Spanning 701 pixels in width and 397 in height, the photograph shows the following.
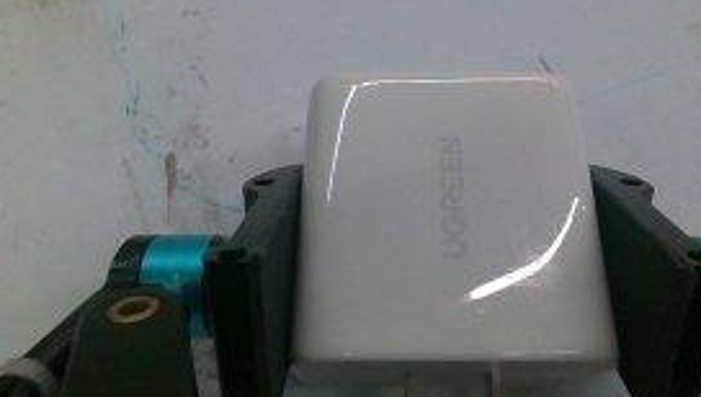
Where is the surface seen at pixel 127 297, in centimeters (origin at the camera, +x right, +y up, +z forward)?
(-2.7, -1.2, 6.9)

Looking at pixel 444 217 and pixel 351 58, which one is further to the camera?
pixel 351 58

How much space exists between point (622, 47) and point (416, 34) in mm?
49

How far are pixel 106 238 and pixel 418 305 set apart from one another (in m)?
0.072

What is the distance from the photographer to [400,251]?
7.2 cm

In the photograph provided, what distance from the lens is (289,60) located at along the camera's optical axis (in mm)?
131

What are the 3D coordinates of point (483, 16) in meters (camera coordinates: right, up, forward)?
(0.032, 0.044, 0.134)

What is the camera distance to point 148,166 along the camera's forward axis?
0.121 m

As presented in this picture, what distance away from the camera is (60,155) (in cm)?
12.3

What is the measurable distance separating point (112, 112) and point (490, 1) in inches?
3.65

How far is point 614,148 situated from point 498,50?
0.035 meters

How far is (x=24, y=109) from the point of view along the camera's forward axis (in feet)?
0.424

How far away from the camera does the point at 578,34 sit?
0.426 ft

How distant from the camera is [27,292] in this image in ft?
0.360

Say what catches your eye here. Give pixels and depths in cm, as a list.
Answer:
- white UGREEN charger (413, 192): 7.5 cm

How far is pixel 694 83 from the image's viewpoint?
12.2cm

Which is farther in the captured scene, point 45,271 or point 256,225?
point 45,271

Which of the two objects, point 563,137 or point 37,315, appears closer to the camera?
point 563,137
